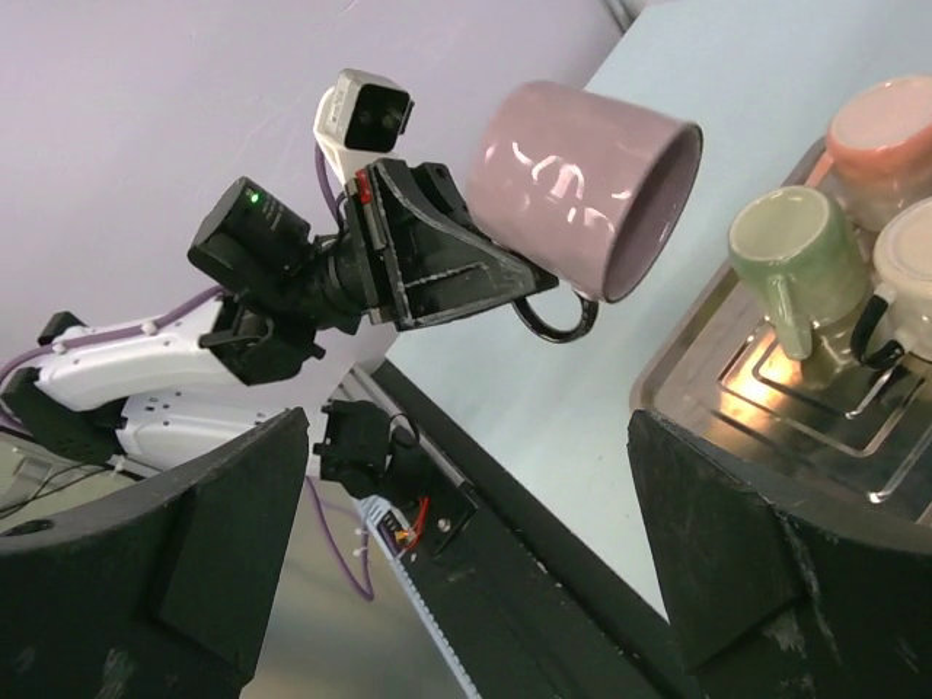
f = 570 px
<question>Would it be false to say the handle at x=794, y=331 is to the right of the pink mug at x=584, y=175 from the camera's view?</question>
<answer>no</answer>
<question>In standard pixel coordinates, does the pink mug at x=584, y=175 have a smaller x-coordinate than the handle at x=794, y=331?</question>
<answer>yes</answer>
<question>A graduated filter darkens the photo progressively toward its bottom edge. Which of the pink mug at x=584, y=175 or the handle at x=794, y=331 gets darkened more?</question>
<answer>the handle</answer>
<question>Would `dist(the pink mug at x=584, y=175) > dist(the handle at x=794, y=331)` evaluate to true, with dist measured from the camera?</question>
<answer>no</answer>
